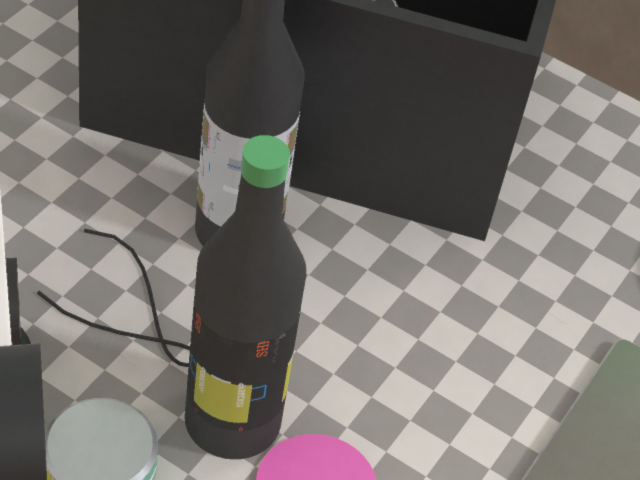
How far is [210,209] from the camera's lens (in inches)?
49.15

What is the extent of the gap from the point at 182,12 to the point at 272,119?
0.141 m

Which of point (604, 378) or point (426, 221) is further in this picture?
point (426, 221)

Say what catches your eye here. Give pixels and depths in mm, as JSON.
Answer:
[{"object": "bottle", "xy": [246, 314], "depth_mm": 1018}]

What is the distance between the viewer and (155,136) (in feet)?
4.422

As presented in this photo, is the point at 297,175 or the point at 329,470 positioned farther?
the point at 297,175

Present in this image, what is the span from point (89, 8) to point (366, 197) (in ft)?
0.952

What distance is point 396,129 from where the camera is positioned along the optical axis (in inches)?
49.67

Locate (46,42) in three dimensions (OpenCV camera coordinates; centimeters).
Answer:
(-26.0, -18.8, 143.3)

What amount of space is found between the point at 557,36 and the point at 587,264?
0.633 meters

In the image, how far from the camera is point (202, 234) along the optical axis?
1.281 meters

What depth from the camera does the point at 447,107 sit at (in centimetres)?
122.8

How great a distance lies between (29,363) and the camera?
2.037 ft

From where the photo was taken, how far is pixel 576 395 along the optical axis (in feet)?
4.044

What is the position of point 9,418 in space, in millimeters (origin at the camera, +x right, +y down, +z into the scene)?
(-125, 72, 607)

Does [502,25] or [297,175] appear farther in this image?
[502,25]

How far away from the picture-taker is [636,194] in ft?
4.561

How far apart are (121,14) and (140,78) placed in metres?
0.069
